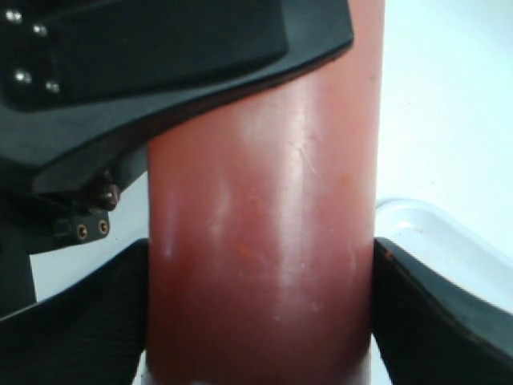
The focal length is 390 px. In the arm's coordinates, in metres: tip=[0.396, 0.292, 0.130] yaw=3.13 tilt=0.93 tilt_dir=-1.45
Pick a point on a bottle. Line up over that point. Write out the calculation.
Bottle: at (264, 240)
Where the gripper would land: (261, 287)
Offset right in the image ≈ 0.007 m
Offset up in the image ≈ -0.002 m
Image right, in the arm's axes = (cos(yaw), sin(yaw)) = (cos(3.13), sin(3.13)) = (-1.000, 0.012)
Image up, in the arm's axes = (-sin(yaw), cos(yaw)) = (-0.012, -1.000)
Move = offset right * image right + offset up * image up = 0.007 * (-1.000, 0.012) + (-0.002) * (-0.012, -1.000) = (-0.007, 0.002) m
Target = tip + move = (0.396, 0.292) + (-0.007, 0.002) = (0.389, 0.294) m
Length of the move = sqrt((-0.007)^2 + 0.002^2) = 0.007 m
Lined up already (within 0.02 m)? 0.007 < 0.02, so yes
